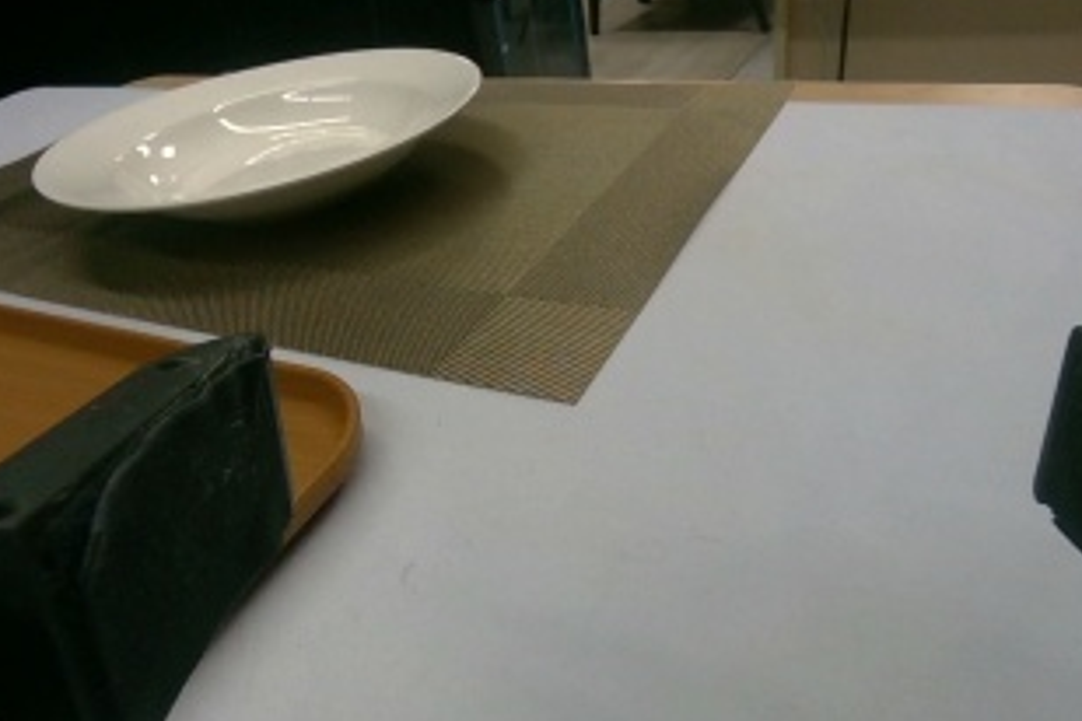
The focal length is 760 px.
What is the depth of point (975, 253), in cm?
26.5
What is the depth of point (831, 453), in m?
0.195
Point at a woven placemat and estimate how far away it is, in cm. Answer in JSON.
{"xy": [569, 215], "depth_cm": 33.0}
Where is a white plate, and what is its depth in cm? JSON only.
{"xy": [257, 124], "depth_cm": 43.5}
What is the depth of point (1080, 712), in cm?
13.5
